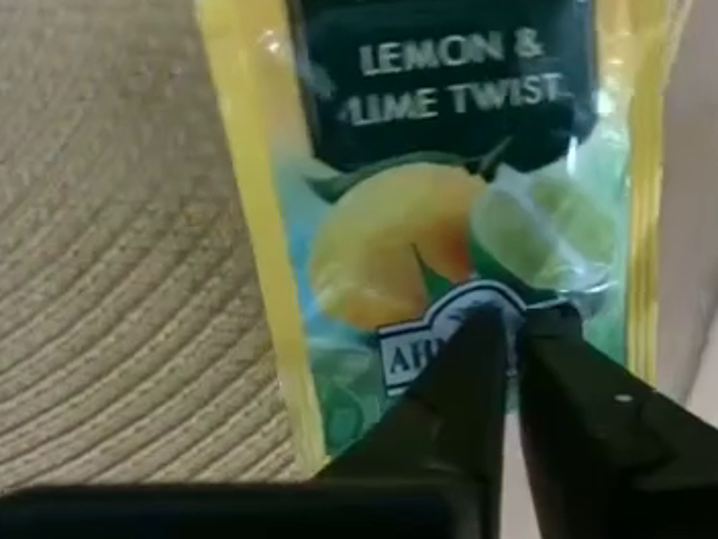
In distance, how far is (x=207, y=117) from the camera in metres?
0.11

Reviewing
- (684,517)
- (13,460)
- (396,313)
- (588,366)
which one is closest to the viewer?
(684,517)

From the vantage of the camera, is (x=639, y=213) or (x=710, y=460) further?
(x=639, y=213)

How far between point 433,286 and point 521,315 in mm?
14

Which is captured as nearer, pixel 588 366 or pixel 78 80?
pixel 588 366

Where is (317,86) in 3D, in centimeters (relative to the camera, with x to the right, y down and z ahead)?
(-0.6, -2.6, 9.3)

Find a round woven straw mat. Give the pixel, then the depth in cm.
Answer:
(35, 113), 11.0 cm

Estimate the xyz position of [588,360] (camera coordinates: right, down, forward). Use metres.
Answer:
(0.029, 0.011, 0.081)

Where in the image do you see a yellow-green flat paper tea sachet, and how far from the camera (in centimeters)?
[451, 197], 9.6 centimeters

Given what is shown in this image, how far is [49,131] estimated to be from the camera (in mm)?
110

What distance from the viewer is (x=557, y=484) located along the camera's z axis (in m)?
0.08

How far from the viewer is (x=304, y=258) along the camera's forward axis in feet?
0.33

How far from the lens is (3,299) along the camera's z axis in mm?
121

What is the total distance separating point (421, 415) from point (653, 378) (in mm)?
62

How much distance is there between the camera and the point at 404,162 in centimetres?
9.5

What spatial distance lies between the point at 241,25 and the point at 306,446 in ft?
0.21

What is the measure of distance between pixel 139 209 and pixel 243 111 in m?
0.03

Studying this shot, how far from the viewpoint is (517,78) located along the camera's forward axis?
0.299 feet

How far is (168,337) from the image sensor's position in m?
0.12
